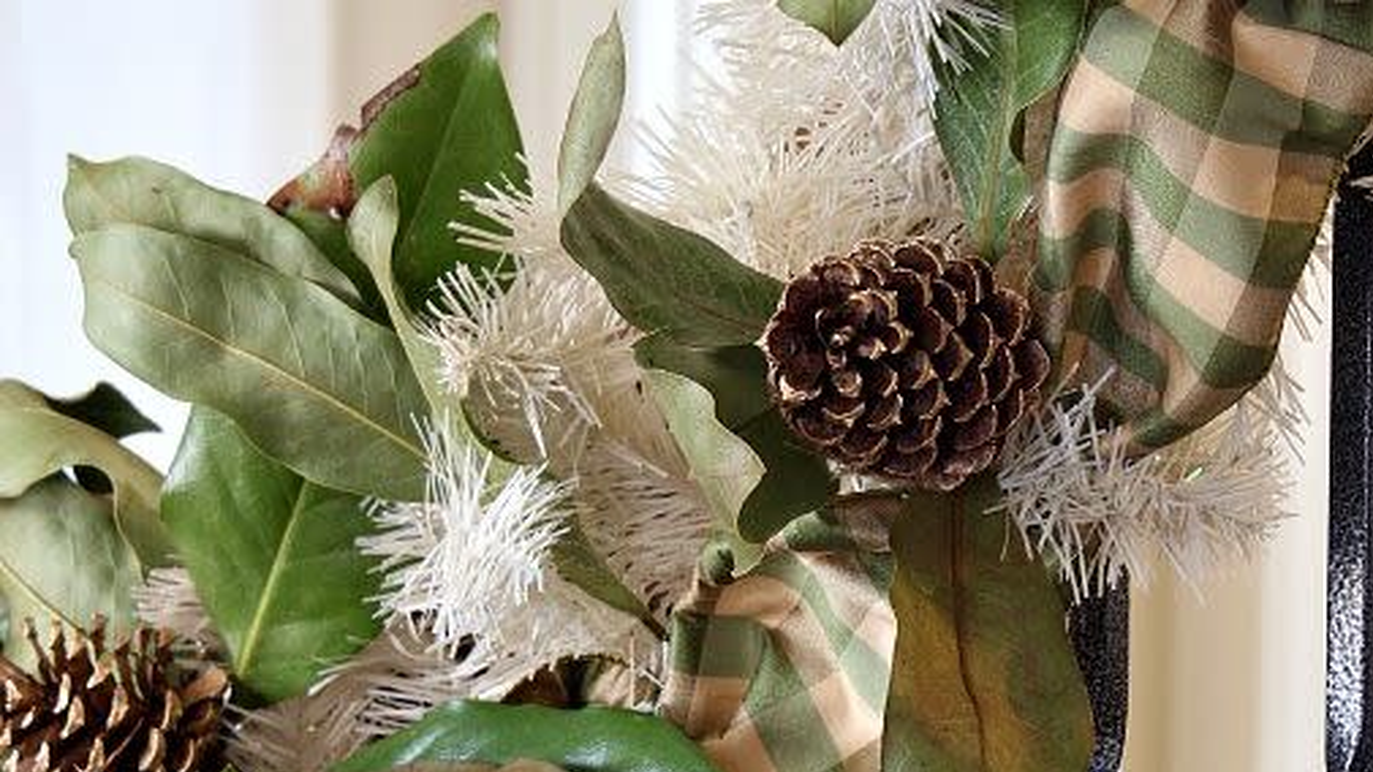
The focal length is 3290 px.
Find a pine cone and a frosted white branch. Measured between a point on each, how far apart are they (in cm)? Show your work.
Pine cone: at (904, 362), depth ~ 81.8 cm
Frosted white branch: at (1145, 490), depth ~ 85.3 cm
Difference across the image ~ 7.1 cm
Depth difference = 85.3 - 81.8 = 3.5 cm
Total distance = sqrt(difference across the image**2 + depth difference**2) = sqrt(7.1**2 + 3.5**2) = 7.9 cm
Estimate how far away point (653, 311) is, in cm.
82.8
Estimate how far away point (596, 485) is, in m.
0.89
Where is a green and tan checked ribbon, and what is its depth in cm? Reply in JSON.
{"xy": [795, 672], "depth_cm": 87.6}
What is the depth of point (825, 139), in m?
0.88
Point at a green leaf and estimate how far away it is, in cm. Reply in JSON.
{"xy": [980, 705], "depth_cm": 83.3}
